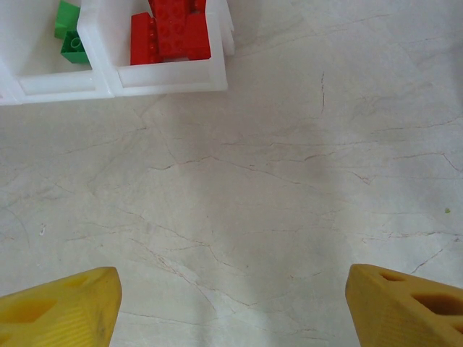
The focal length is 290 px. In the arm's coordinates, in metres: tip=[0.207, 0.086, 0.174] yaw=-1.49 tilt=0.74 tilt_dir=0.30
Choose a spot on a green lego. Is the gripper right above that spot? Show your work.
Green lego: pixel (73, 50)
Where the gripper would land: (269, 262)
Offset right in the picture ≈ -0.212 m
Offset up in the picture ≈ 0.238 m
Picture right, in the arm's axes = (cos(yaw), sin(yaw)) = (cos(-1.49), sin(-1.49)) = (0.081, -0.997)
Picture up, in the arm's axes = (-sin(yaw), cos(yaw)) = (0.997, 0.081)
Move = offset right · picture right + offset up · picture up = -0.212 · (0.081, -0.997) + 0.238 · (0.997, 0.081) = (0.220, 0.231) m
New position = tip + move = (0.207, 0.086) + (0.220, 0.231) = (0.427, 0.317) m
Distance to move = √(0.220² + 0.231²) = 0.319 m
Lined up (within 0.02 m)? 0.319 ≥ 0.02, so no
